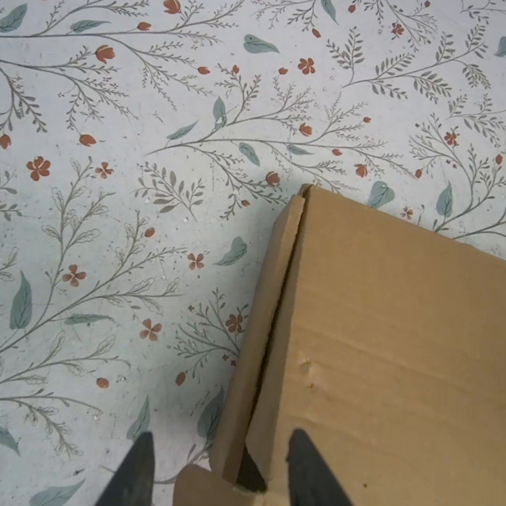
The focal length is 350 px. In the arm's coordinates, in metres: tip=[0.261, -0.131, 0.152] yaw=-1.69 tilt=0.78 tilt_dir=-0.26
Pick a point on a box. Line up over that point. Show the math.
Box: at (483, 396)
Spot straight below the gripper: (188, 405)
Gap right in the picture ≈ 0.147 m
Gap up in the picture ≈ 0.008 m
Picture right, in the arm's axes = (cos(yaw), sin(yaw)) = (cos(-1.69), sin(-1.69)) = (-0.119, -0.993)
Picture up, in the arm's axes = (-sin(yaw), cos(yaw)) = (0.993, -0.119)
Move = gap right · picture right + gap up · picture up = 0.147 · (-0.119, -0.993) + 0.008 · (0.993, -0.119) = (-0.010, -0.147) m
Target = tip + move = (0.261, -0.131) + (-0.010, -0.147) = (0.251, -0.278) m
Length of the move = √((-0.010)² + (-0.147)²) = 0.147 m
Lined up already (within 0.02 m)? 0.147 ≥ 0.02, so no
